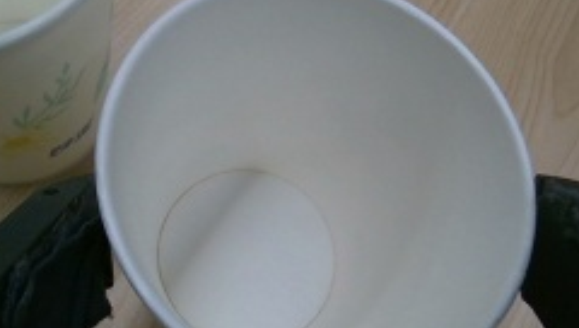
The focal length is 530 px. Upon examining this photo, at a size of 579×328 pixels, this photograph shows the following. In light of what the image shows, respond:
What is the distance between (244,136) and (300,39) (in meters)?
0.043

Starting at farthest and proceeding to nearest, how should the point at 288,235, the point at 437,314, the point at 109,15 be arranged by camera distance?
the point at 288,235 > the point at 109,15 > the point at 437,314

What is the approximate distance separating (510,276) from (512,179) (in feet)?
0.053

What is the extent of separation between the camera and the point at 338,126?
0.398 feet

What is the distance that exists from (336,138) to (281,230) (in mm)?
43

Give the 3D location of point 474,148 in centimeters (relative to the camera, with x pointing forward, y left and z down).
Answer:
(9.2, -3.2, -0.3)

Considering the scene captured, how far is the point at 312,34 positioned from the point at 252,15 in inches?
0.49

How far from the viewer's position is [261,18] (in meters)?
0.093

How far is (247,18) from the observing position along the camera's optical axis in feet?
0.301

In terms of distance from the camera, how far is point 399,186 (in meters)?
0.112

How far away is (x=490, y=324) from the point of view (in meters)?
0.073

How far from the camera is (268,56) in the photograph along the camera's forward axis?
0.334 feet

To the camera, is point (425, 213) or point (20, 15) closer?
point (425, 213)

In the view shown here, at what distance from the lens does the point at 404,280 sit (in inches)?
4.01

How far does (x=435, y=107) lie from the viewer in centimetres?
9.7

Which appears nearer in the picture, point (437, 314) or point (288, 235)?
point (437, 314)

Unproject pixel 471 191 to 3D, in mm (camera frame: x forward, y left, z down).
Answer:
(93, -32, 5)

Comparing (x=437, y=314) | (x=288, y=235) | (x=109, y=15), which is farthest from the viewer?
(x=288, y=235)

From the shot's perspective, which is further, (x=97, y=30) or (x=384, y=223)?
(x=384, y=223)

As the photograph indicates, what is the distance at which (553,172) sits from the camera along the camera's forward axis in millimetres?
195

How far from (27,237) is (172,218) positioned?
79mm

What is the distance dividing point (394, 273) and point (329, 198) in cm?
4.5

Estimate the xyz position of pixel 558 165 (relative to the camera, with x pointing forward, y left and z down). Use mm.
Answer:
(197, -98, 1)
